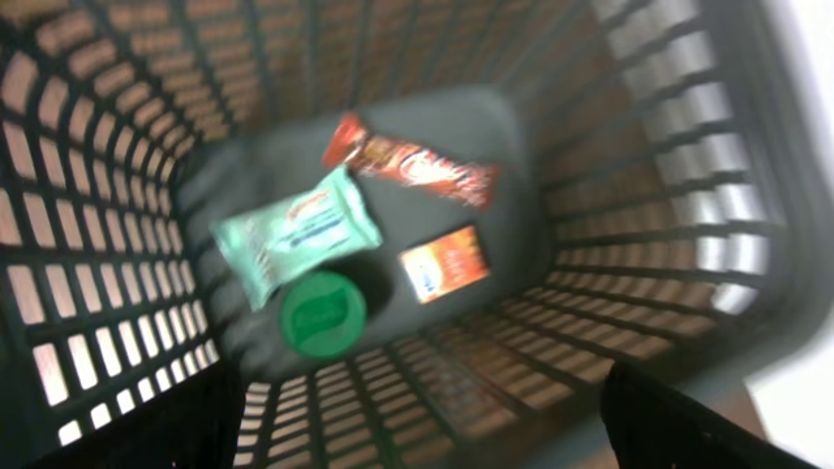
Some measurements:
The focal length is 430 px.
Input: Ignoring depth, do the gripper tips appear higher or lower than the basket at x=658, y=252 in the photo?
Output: Lower.
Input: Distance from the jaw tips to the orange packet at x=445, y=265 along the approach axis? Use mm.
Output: 281 millimeters.
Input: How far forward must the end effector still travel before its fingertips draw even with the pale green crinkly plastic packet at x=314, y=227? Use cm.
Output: 27 centimeters.
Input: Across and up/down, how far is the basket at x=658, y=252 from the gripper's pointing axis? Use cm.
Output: Right by 19 centimeters, down by 9 centimeters.
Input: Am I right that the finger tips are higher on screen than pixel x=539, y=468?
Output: Yes.
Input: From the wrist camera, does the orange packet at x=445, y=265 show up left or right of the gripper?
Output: Right.
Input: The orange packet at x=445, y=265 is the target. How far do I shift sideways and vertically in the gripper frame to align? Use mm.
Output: Right by 24 millimeters, down by 133 millimeters.
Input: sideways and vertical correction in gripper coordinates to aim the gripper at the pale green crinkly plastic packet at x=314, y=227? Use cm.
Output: Left by 9 centimeters, down by 9 centimeters.
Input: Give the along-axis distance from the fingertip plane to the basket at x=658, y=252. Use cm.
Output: 22 centimeters.
